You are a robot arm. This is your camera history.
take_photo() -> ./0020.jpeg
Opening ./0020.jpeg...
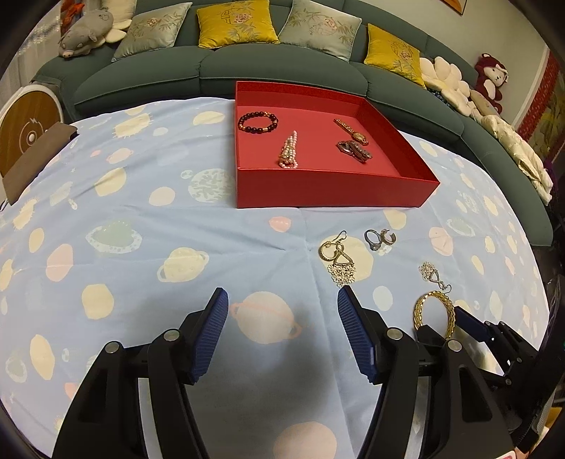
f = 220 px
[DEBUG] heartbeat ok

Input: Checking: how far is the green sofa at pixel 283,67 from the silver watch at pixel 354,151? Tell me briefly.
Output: They're about 675 mm apart.
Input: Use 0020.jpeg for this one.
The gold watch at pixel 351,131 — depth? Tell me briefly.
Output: 329 mm.
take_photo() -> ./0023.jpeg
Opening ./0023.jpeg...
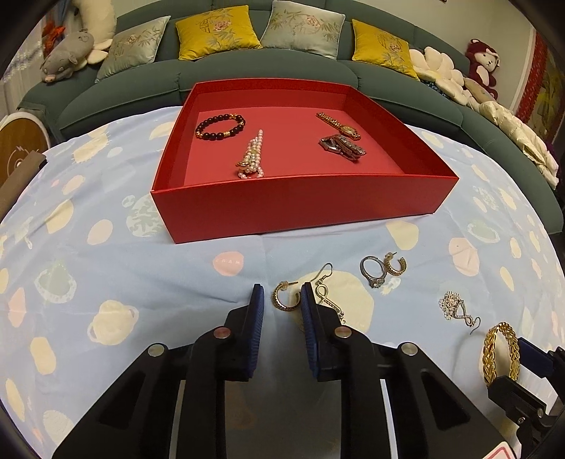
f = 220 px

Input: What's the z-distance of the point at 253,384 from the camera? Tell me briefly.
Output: Depth: 96 mm.
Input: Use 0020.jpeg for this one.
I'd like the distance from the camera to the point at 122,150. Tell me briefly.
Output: The depth is 230 mm.
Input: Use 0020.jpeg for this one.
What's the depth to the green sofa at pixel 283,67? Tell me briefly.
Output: The camera is 670 mm from the green sofa at pixel 283,67.
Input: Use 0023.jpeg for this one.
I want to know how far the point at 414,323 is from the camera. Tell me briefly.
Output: Approximately 121 mm.
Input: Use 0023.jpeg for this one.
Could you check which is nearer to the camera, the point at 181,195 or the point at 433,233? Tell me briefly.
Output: The point at 181,195 sits closer.
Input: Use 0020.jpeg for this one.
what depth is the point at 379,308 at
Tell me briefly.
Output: 173 mm, roughly.
